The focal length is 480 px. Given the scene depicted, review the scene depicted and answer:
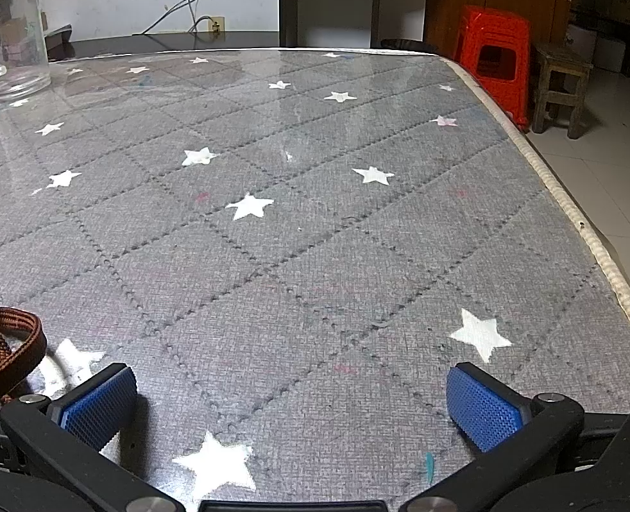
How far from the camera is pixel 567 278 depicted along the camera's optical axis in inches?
7.85

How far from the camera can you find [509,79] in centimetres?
183.4

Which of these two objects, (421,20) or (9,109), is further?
(421,20)

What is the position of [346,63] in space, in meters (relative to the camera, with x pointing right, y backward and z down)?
(0.032, -0.451, -0.191)

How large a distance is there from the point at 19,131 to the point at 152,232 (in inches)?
8.33

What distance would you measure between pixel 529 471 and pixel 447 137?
279mm

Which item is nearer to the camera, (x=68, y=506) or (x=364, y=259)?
(x=68, y=506)

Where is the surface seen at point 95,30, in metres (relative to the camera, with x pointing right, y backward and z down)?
(-1.142, -2.129, -1.189)

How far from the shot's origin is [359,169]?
0.887 ft

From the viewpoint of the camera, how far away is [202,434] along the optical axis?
13.6 cm

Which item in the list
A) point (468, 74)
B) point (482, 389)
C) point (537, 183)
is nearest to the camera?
point (482, 389)

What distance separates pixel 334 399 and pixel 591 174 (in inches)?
78.12

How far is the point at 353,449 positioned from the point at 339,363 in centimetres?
3.4

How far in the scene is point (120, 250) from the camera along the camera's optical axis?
0.674 ft

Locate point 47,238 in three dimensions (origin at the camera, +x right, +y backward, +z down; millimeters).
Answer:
(-132, -212, -9)

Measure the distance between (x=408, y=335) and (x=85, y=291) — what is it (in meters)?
0.131

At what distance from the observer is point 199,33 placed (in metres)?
2.106

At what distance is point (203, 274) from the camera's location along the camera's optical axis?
7.66 inches

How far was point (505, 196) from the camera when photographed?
0.253m

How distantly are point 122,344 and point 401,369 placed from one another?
0.099 metres

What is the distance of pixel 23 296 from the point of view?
177 millimetres

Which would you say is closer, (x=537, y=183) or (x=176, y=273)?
(x=176, y=273)

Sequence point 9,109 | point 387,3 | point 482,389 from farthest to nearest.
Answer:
point 387,3
point 9,109
point 482,389
